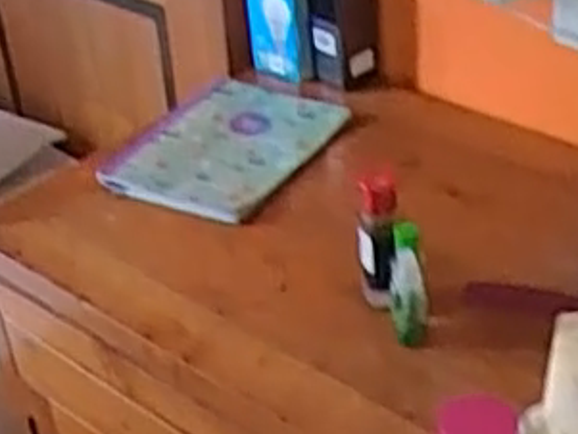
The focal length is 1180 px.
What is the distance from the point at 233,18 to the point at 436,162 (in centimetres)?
32.6

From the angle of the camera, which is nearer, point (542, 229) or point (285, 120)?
point (542, 229)

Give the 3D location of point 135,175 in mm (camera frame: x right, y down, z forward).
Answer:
(-144, -38, 1106)

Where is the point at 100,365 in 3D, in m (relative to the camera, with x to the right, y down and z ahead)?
(-0.160, 0.127, 0.996)

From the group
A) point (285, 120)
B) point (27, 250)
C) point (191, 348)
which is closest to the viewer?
point (191, 348)

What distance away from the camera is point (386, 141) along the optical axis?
1.137 metres

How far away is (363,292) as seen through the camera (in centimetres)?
94.5

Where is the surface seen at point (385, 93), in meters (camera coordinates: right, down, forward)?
(0.098, -0.125, 1.207)

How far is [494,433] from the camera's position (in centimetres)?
75.4

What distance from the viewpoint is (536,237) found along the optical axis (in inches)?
42.87

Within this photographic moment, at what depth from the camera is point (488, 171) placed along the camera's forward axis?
3.635ft

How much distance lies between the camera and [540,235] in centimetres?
108.7

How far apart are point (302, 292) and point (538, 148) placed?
31.2 cm

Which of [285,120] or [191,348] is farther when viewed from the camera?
[285,120]

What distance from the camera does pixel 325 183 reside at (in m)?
1.129

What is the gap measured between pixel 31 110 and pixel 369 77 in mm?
534

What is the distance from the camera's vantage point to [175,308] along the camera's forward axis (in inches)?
38.25

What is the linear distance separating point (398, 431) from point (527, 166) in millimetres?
368

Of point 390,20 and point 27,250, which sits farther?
point 390,20

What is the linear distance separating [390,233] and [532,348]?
0.134 metres

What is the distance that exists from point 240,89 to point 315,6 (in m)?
0.116

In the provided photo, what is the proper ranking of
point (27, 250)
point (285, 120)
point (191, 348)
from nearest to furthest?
point (191, 348)
point (27, 250)
point (285, 120)

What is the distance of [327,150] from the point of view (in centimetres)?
113.0
